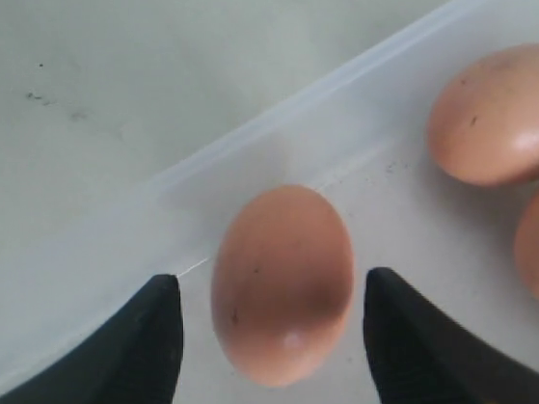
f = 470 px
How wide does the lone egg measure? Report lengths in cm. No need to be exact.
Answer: 4 centimetres
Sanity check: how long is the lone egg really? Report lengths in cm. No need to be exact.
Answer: 6 centimetres
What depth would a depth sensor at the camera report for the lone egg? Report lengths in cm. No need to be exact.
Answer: 12 centimetres
